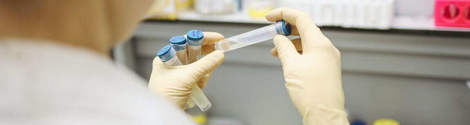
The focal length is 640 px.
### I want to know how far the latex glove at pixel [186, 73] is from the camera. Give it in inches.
35.8

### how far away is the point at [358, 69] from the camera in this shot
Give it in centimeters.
133.7

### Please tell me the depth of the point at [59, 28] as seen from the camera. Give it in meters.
0.549

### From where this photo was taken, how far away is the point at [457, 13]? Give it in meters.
1.197

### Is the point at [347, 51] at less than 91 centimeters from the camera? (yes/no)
No.

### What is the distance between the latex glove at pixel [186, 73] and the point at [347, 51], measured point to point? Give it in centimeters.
51.2

